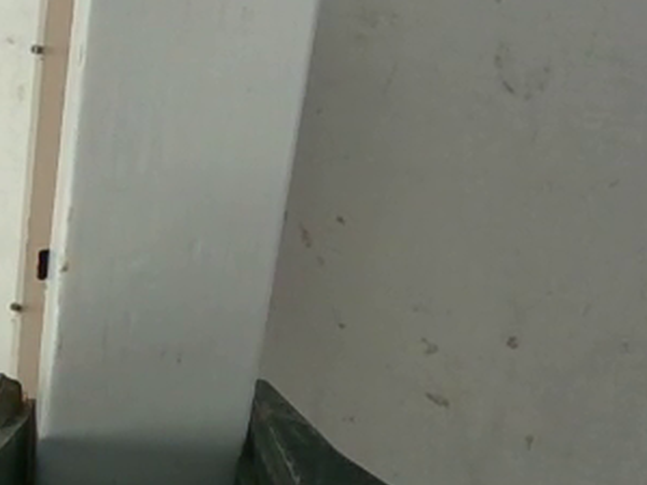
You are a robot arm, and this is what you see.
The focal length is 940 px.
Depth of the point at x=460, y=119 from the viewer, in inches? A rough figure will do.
16 inches.
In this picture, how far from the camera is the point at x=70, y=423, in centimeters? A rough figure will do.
11 centimeters.
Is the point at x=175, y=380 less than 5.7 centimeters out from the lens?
No.
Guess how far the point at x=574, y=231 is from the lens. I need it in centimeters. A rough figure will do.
40 centimeters.
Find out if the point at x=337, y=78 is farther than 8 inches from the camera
Yes.
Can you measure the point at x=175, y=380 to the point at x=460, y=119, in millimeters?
322 millimeters.
